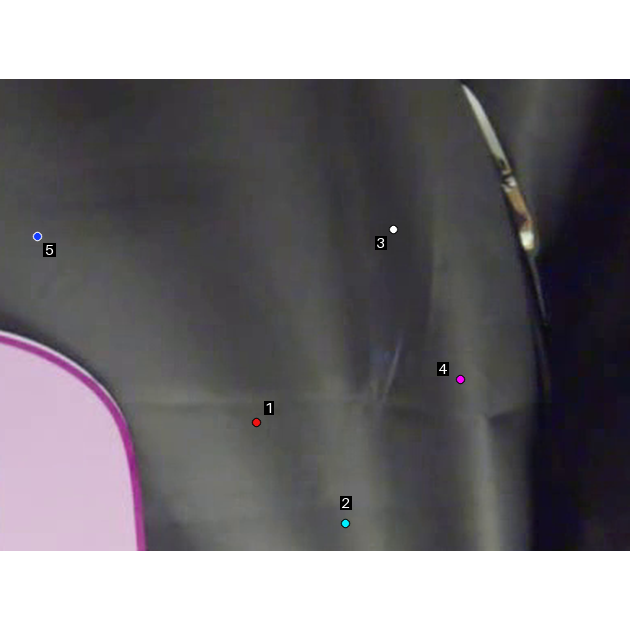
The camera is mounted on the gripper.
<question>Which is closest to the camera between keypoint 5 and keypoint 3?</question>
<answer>Keypoint 5 sits closer.</answer>
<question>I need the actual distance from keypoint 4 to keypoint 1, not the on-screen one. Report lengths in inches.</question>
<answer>Approximately 5.4 inches.</answer>
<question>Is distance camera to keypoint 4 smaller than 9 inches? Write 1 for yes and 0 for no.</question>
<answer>0</answer>
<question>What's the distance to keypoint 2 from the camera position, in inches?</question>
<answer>Around 13.3 inches.</answer>
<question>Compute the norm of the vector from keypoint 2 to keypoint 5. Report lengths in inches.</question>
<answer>11.8 inches or so.</answer>
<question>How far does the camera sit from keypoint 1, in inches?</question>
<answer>Keypoint 1 sits about 13.2 inches away.</answer>
